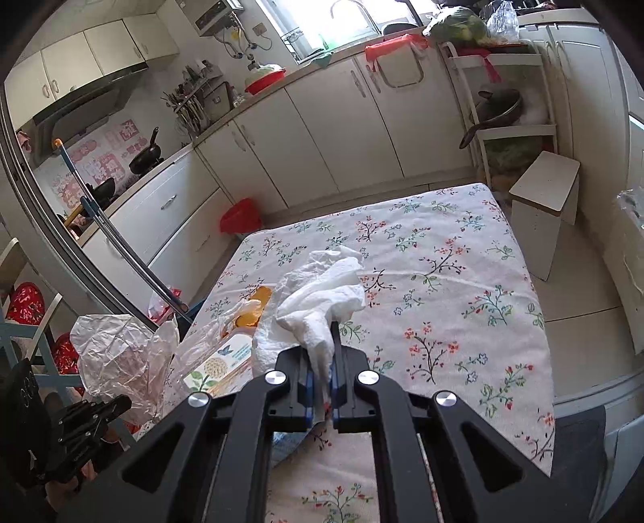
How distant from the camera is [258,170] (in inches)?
52.84

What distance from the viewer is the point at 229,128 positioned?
1.164 metres

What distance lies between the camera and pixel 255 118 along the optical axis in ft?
3.590

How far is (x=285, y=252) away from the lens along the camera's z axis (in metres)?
0.423

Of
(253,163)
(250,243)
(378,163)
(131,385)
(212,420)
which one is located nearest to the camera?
(212,420)

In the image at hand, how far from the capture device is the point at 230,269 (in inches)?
18.56

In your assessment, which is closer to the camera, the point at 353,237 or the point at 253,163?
the point at 353,237

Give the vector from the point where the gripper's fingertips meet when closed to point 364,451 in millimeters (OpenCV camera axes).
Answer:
(32, 107, 25)

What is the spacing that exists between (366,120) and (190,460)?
47.79 inches

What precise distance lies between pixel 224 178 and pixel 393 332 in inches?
60.85

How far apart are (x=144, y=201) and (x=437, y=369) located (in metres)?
1.395

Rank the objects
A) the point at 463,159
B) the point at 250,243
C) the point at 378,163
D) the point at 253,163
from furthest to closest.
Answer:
1. the point at 253,163
2. the point at 378,163
3. the point at 463,159
4. the point at 250,243

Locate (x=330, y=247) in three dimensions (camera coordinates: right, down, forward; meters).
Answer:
(0.012, -0.033, 0.373)

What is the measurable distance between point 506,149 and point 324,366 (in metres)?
1.010

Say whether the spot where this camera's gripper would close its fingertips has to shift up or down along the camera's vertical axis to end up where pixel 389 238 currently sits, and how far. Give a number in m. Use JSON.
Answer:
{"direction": "up", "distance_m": 0.079}

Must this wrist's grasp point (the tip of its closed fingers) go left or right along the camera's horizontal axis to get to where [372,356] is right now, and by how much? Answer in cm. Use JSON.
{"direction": "right", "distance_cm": 4.6}

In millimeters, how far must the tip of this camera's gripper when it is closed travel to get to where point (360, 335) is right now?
123

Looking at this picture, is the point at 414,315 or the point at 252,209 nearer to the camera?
the point at 414,315

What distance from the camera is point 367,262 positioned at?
314mm

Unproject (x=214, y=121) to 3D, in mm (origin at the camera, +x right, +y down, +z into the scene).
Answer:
(-809, -1114, 1493)

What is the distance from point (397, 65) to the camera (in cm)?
65.8

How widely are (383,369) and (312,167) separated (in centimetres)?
123.4

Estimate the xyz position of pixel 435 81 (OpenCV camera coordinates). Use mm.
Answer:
(475, -786, 727)

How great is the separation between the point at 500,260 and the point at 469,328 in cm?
8.9

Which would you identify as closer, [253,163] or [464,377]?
[464,377]

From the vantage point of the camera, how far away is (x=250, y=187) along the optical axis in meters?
1.449

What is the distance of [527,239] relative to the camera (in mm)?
517
